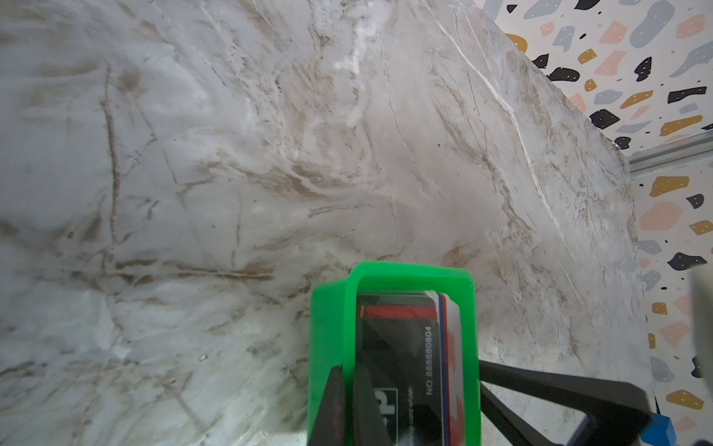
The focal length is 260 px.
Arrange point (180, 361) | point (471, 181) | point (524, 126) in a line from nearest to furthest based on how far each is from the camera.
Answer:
1. point (180, 361)
2. point (471, 181)
3. point (524, 126)

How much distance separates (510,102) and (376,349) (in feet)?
1.23

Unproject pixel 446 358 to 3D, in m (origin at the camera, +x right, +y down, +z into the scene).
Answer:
(0.042, 0.060, 0.123)

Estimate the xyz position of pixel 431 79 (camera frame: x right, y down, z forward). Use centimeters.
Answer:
(7.8, -13.9, 28.3)

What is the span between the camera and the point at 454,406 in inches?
4.99

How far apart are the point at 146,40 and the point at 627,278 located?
693 mm

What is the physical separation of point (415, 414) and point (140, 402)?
133 mm

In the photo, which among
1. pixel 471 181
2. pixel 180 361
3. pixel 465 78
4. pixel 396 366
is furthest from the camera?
pixel 465 78

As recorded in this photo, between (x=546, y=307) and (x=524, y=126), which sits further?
(x=524, y=126)

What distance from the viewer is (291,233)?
17.7cm

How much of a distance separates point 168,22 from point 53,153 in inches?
3.81

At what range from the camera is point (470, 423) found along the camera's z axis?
5.40 inches

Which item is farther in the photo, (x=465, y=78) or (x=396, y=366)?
(x=465, y=78)

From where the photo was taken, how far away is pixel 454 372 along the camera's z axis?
0.13 meters

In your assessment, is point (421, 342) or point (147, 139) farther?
point (147, 139)

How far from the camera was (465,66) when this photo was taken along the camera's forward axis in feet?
1.05

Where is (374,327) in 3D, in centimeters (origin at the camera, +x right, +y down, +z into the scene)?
(0.8, 4.3, 11.4)

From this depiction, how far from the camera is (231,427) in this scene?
0.457 ft

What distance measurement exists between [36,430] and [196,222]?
104mm

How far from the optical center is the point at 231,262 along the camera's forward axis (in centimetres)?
15.5

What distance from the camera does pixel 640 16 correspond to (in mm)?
375

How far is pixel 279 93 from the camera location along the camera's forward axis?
0.19 metres

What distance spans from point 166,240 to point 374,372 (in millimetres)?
126
